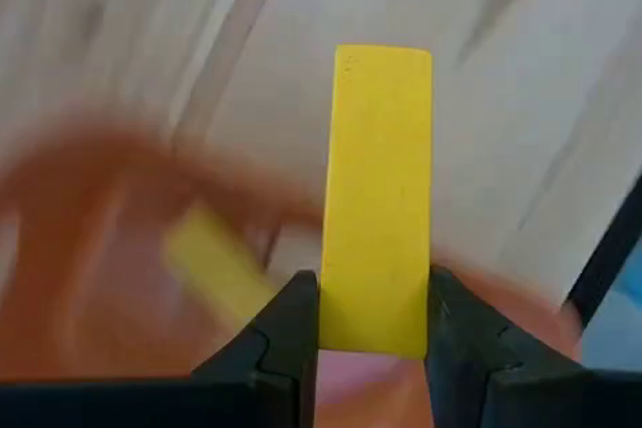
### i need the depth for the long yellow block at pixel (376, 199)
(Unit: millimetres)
Approximately 97 millimetres.

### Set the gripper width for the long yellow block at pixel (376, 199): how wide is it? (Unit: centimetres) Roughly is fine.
Approximately 2 centimetres.

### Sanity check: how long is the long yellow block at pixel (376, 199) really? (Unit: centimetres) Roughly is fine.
Approximately 7 centimetres.

